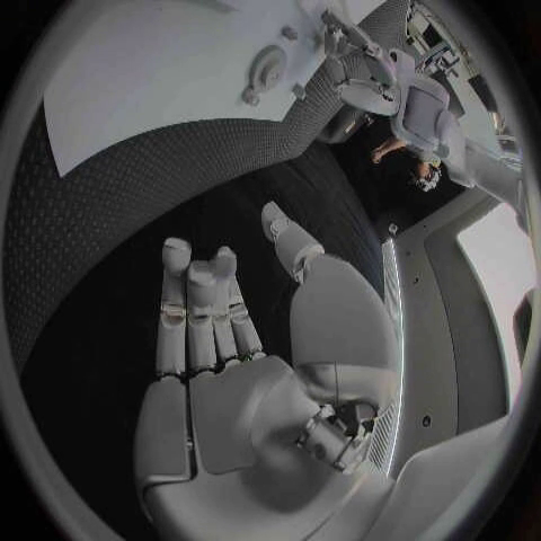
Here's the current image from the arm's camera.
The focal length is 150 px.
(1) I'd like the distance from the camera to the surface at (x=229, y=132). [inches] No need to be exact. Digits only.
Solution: 8
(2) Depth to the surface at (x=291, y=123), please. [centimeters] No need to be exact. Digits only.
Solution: 34
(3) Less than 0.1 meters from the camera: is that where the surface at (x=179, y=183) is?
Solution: no
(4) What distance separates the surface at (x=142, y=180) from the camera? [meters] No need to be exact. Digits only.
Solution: 0.14
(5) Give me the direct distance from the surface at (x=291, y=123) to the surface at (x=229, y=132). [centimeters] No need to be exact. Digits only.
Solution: 23
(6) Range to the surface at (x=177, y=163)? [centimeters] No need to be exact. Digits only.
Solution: 18
